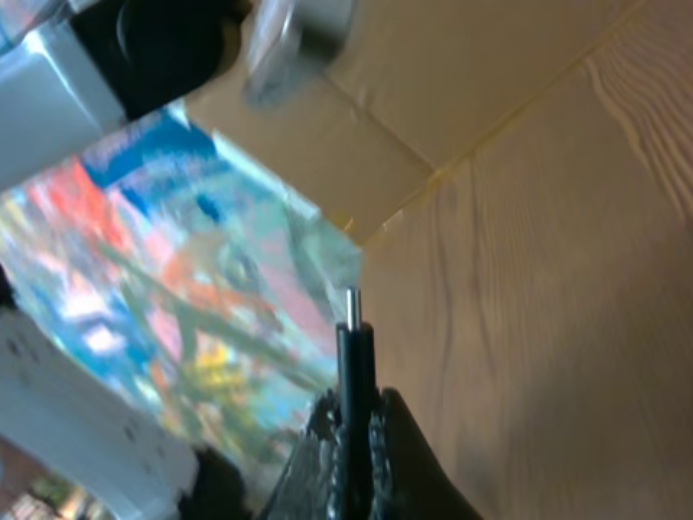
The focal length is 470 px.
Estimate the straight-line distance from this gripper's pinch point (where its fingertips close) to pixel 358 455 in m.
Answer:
0.022

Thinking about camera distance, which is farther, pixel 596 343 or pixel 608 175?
pixel 608 175

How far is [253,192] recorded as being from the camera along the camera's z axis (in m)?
0.872

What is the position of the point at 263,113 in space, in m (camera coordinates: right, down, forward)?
(-0.135, -0.239, 0.763)

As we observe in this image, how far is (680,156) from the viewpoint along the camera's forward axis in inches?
15.01

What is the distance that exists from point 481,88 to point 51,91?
0.594 meters

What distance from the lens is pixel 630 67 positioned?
0.518m

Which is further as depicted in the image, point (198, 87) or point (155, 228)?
point (155, 228)

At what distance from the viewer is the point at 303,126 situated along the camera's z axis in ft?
2.516

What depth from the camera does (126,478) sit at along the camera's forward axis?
0.339 metres

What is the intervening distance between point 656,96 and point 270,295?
30.83 inches

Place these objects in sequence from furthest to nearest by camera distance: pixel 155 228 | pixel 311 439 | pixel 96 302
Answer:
pixel 96 302, pixel 155 228, pixel 311 439

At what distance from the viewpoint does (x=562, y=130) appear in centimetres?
55.6

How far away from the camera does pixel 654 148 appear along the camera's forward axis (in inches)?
16.21

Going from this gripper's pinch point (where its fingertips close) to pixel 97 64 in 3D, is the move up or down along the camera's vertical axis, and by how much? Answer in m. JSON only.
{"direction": "up", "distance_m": 0.124}

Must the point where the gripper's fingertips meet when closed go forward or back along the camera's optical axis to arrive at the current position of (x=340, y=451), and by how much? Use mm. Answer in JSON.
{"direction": "back", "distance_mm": 22}

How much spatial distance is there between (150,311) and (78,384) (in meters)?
0.849

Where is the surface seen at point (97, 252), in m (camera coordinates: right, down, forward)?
(-0.555, -0.018, 1.040)

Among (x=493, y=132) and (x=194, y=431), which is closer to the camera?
(x=493, y=132)

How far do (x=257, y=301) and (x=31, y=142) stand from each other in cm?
83.4

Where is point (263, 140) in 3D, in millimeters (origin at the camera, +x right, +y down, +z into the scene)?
(-141, -203, 796)

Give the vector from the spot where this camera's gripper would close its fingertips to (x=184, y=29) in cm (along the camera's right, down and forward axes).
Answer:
(-7.3, -13.9, 11.6)

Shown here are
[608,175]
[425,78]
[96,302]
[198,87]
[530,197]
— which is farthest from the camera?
[96,302]

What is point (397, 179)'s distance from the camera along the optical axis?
31.42 inches

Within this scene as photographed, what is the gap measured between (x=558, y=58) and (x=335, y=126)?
33.5 cm

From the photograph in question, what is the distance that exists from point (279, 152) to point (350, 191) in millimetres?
140

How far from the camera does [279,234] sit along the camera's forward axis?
92.5 cm
